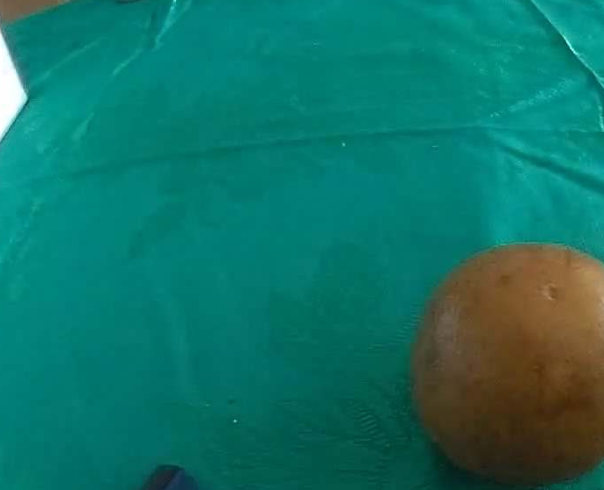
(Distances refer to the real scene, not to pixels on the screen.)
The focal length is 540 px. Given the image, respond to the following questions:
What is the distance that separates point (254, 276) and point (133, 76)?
0.172 m

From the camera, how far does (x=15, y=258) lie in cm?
18.7

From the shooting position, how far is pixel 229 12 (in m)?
0.315

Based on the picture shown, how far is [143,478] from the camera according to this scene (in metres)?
0.118

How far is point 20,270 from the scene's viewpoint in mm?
181

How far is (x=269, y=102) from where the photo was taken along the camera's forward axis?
225 mm

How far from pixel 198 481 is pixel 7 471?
60mm

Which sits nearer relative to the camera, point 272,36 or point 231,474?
point 231,474

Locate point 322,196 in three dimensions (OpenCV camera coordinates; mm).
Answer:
(6, -16, 175)

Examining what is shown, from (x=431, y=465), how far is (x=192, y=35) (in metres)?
0.273

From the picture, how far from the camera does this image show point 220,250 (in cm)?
16.6

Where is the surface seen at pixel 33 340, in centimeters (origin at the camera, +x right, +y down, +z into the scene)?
(-8.7, 2.7, 15.6)

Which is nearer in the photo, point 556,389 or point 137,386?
point 556,389

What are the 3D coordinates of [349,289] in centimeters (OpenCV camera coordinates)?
(1.3, 1.2, 14.6)

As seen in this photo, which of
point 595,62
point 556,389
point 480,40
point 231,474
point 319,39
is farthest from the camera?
point 319,39

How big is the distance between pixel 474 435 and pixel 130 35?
323 mm

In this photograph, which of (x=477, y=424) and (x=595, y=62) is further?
(x=595, y=62)

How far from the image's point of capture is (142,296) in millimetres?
159

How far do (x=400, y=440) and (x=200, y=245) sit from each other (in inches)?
3.51

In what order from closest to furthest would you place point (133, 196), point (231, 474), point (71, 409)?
point (231, 474)
point (71, 409)
point (133, 196)

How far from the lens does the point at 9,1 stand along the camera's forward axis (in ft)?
7.120

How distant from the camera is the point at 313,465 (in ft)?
0.372

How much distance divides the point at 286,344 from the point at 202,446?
3.4cm
